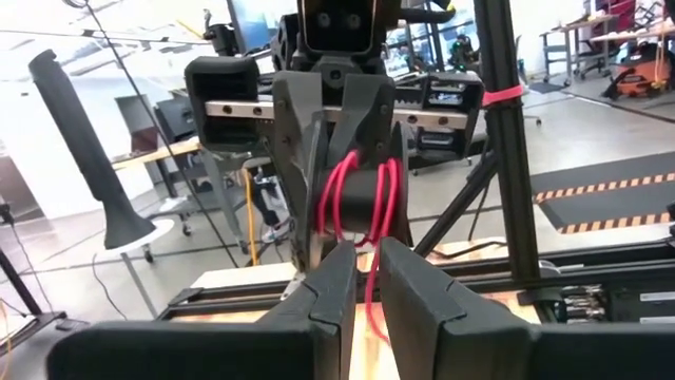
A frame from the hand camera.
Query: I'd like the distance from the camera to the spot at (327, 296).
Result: ~66 mm
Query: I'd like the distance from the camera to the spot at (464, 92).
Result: ~218 mm
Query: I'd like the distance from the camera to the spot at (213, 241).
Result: ~3179 mm
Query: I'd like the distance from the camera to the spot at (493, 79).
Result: ~458 mm
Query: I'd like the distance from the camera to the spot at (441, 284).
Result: ~71 mm
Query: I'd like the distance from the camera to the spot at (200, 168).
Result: ~3404 mm
